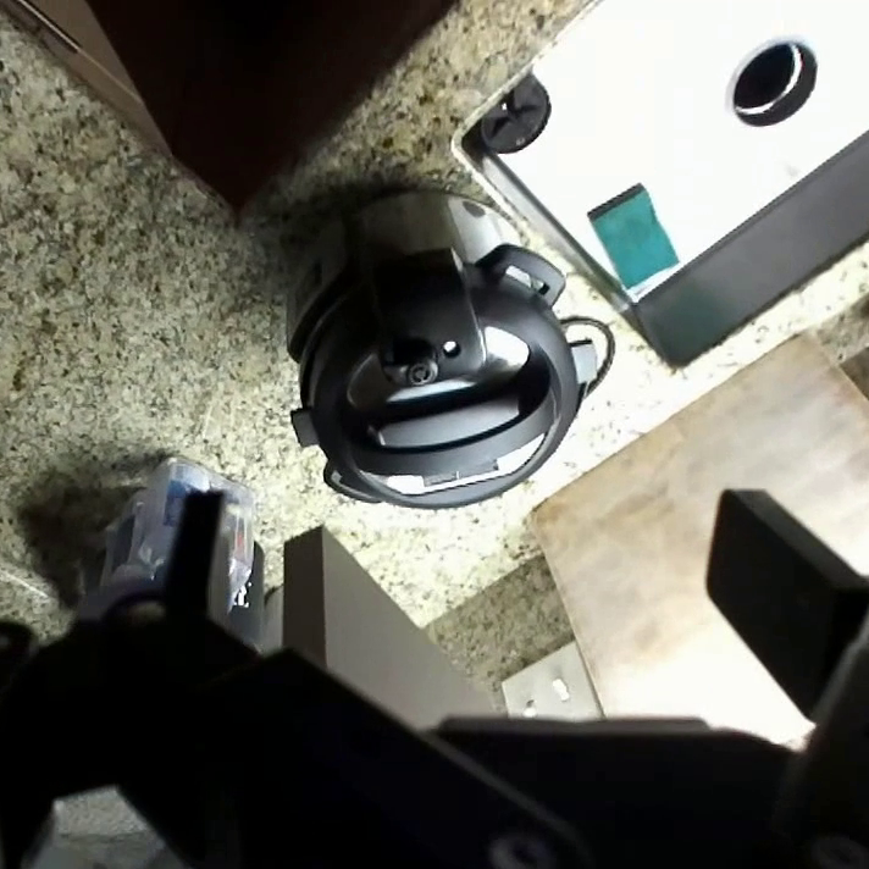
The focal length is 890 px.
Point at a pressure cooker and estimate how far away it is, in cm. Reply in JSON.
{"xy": [446, 370], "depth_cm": 69.5}
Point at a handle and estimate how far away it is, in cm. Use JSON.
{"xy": [512, 258], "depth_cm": 72.9}
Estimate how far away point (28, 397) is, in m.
1.02
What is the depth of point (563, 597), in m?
1.06
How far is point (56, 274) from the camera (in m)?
0.92
